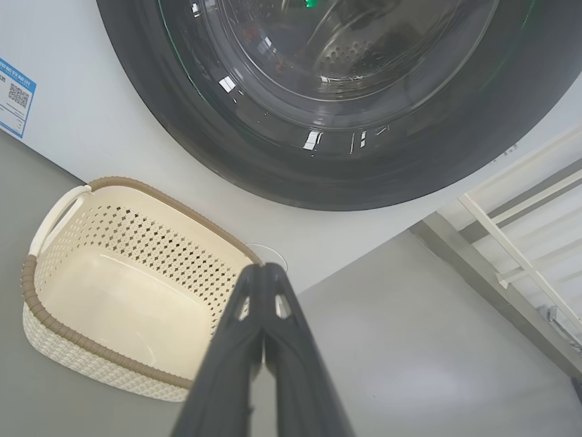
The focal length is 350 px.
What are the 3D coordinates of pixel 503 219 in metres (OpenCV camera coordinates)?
(0.861, 0.004, 1.418)

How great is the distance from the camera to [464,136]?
368mm

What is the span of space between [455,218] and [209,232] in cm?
132.3

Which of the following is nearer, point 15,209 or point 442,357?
point 15,209

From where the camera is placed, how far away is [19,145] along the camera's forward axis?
1.623ft

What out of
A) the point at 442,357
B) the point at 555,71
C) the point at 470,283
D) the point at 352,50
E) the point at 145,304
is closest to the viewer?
the point at 555,71

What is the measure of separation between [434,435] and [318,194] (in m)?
0.703

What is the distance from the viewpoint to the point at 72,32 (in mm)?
366

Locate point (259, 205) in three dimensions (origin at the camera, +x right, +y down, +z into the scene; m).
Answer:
(-0.046, -0.017, 0.509)

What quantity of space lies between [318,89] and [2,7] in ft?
1.231

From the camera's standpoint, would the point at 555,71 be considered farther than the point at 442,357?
No

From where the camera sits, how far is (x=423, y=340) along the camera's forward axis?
39.43 inches

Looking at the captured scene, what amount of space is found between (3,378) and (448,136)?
21.45 inches

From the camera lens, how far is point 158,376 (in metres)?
0.356

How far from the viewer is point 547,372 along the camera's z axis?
5.365 feet

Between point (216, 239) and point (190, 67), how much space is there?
0.244 meters

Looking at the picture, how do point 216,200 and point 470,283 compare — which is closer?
point 216,200

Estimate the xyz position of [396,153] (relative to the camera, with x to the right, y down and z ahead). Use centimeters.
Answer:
(12.0, -7.2, 39.4)

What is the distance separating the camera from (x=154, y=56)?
1.126 ft

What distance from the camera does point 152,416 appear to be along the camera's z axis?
42.6 centimetres

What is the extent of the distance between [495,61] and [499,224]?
4.280ft

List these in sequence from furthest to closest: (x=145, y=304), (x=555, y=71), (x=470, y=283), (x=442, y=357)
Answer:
(x=470, y=283) → (x=442, y=357) → (x=145, y=304) → (x=555, y=71)

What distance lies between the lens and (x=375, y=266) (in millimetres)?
1058
